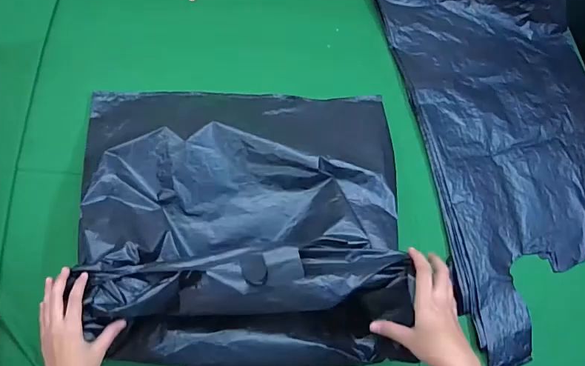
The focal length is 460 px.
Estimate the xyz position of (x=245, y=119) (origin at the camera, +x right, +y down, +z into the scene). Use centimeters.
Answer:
(-7.0, -9.5, 67.0)

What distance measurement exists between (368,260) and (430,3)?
59.9 cm

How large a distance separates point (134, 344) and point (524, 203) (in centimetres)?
69.1

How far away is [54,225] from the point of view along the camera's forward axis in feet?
2.05

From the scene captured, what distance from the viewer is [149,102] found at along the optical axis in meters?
0.69

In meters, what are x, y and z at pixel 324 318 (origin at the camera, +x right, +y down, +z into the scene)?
(0.045, 0.174, 0.566)

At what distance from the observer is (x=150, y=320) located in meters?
0.56

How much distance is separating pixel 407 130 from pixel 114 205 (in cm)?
49.9

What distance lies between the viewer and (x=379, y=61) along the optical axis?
2.675ft

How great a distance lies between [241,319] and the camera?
22.29 inches

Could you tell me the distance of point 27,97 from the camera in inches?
27.12

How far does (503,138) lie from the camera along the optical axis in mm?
802

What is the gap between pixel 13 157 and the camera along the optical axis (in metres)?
0.65

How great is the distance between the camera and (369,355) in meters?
0.56

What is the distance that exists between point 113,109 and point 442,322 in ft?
1.89

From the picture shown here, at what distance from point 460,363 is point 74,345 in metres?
0.42

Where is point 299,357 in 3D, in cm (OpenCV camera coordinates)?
(1.4, 22.6, 55.9)
